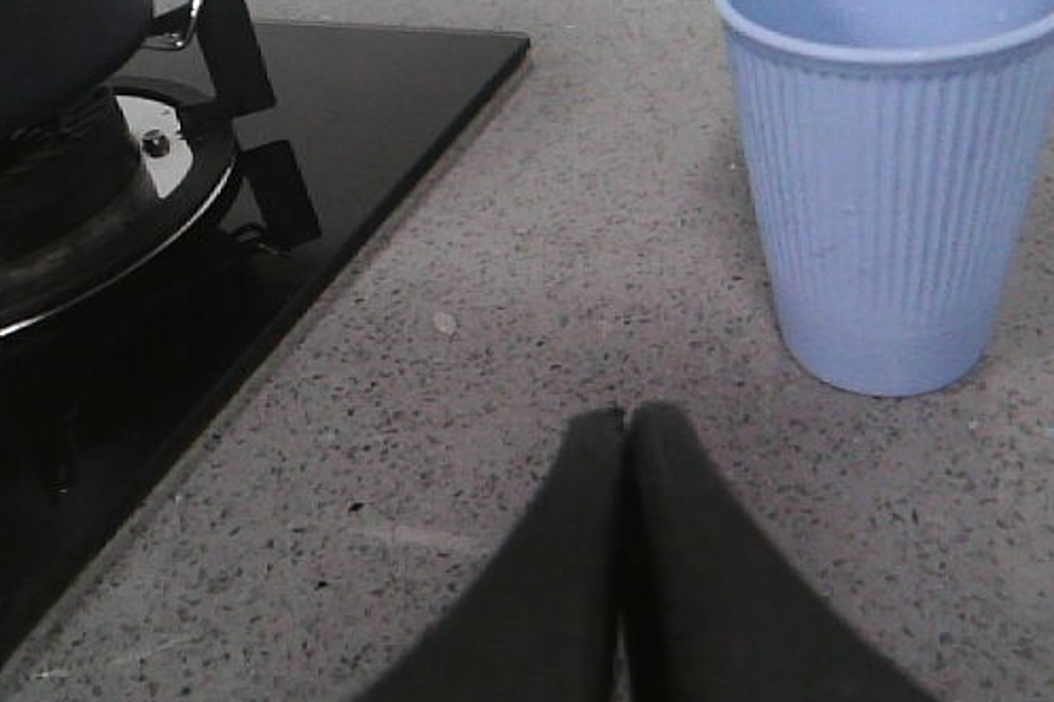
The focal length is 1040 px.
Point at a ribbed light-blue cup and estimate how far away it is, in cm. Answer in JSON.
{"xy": [881, 92], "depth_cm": 20.6}
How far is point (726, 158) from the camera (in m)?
0.382
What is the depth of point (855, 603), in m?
0.225
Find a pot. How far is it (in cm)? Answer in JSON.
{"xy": [51, 3], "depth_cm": 30.8}
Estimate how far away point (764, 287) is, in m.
0.316
